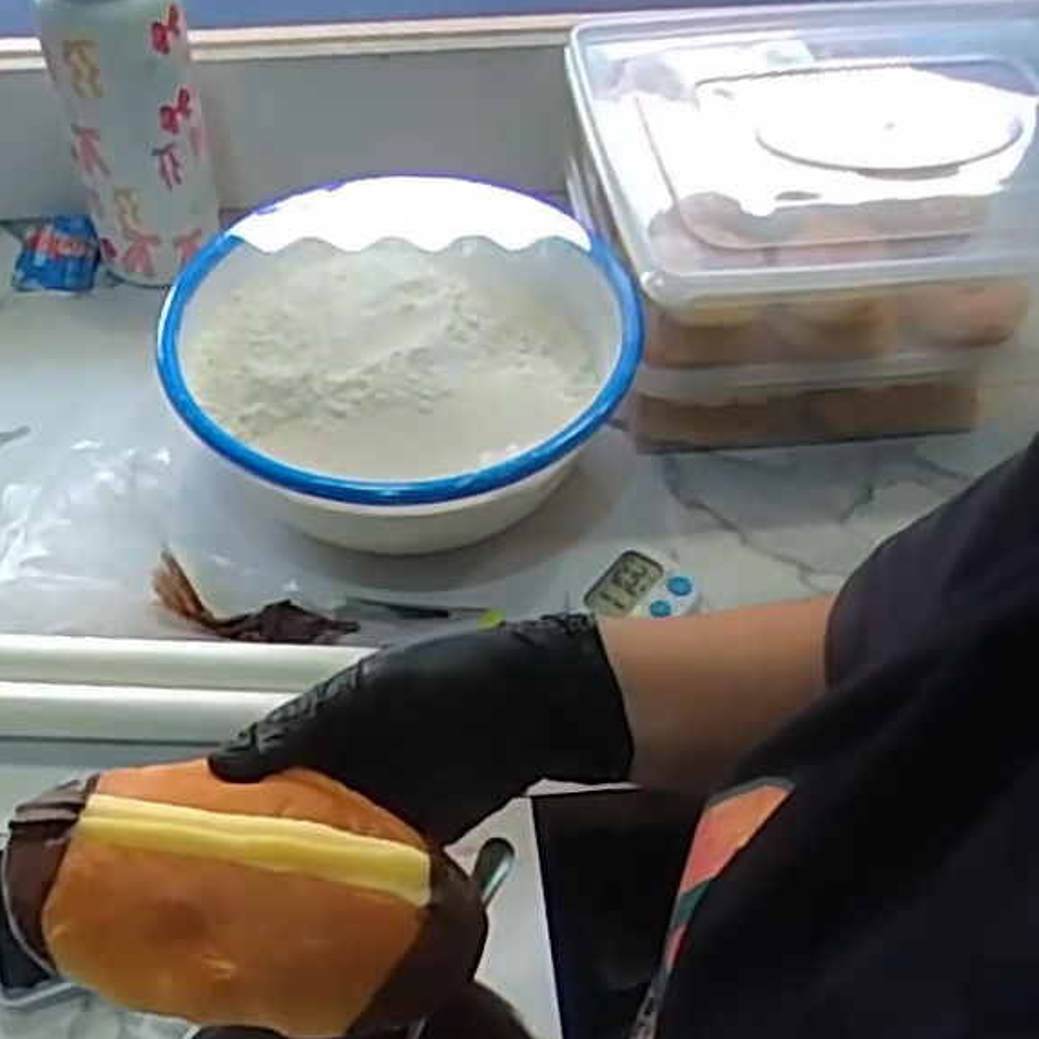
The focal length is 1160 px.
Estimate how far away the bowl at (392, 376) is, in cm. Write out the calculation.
Edges: (154, 355), (642, 355)
Actual size ≈ 28.3 cm
Size in pixels = 642 - 154 = 488 px
Distance from the camera = focal length * actual size / size in pixels = 1160 * 28.3 / 488 = 67.3 cm
